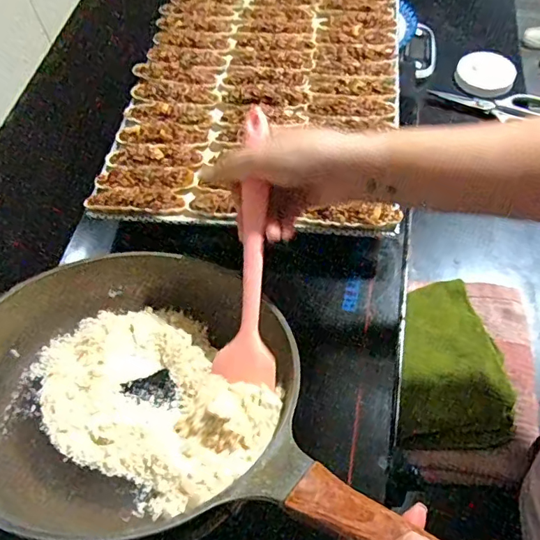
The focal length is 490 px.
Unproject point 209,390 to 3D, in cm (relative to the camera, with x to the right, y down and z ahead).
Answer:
(-4.6, 9.2, 37.2)

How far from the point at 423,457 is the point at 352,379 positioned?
0.341 feet

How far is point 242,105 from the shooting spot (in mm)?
586

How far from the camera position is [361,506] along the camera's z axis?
0.266m

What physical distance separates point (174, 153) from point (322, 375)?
291 mm

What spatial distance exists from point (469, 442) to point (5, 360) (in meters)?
0.437

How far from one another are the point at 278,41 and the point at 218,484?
54.6cm

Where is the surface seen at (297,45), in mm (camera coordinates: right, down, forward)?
(36, -290, 640)

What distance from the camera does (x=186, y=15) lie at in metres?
0.686

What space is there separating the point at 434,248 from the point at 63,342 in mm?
434

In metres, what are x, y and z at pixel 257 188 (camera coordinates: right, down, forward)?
(-0.010, -0.062, 0.378)

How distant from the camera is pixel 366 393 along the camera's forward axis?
1.673ft

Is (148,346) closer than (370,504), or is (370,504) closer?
(370,504)

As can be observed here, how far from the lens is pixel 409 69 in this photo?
2.541 ft

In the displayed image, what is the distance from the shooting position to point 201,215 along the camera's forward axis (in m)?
0.498

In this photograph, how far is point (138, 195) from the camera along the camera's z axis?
1.662 ft

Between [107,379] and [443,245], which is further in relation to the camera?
[443,245]

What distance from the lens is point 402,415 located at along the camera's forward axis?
0.501 meters

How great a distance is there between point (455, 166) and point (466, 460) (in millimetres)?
304

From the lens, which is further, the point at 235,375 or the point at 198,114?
the point at 198,114

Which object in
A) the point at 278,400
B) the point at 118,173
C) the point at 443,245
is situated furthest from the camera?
the point at 443,245

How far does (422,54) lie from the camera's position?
32.03 inches

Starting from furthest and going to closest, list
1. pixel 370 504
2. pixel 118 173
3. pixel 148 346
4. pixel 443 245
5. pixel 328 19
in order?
1. pixel 328 19
2. pixel 443 245
3. pixel 118 173
4. pixel 148 346
5. pixel 370 504
